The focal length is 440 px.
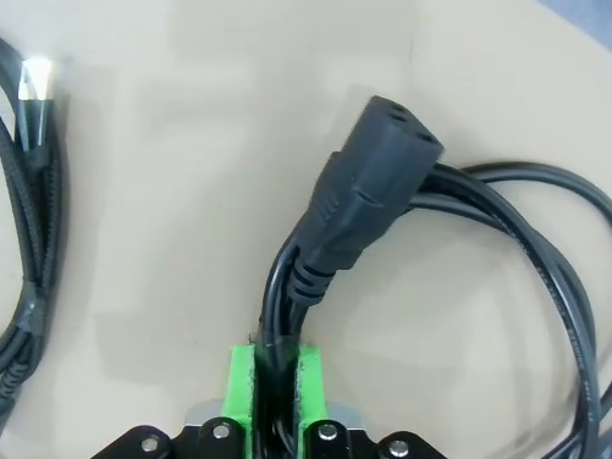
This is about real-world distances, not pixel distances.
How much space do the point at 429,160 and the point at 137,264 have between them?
9.9cm

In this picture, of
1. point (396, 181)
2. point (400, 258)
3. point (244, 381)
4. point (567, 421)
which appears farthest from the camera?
point (567, 421)

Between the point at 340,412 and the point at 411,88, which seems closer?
the point at 340,412

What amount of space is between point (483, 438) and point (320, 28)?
0.557 feet

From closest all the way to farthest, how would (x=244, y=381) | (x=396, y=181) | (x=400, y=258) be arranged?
(x=396, y=181)
(x=244, y=381)
(x=400, y=258)

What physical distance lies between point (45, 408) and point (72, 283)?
6.2 centimetres

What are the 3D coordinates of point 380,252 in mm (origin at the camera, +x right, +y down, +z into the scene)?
(24, 7, 144)

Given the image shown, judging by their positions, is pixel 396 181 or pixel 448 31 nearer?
pixel 396 181

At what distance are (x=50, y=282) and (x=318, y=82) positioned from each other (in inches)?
4.28

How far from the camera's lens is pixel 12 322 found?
13.4cm

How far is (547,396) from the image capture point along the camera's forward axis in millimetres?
161

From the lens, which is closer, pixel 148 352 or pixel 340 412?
pixel 340 412

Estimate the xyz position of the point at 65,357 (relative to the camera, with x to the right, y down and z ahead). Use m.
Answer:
(-0.093, 0.047, 0.149)

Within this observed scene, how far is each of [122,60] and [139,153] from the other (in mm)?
31

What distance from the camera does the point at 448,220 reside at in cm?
14.2

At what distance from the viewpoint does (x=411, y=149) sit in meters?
0.10

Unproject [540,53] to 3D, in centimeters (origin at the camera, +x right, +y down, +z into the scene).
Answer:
(7.9, -6.2, 13.0)

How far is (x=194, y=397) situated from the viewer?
6.06 inches

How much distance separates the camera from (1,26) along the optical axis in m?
0.12

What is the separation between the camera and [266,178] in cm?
13.7

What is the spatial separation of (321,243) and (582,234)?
0.339 feet

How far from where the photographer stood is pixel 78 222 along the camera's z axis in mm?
138

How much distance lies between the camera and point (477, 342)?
15.3cm
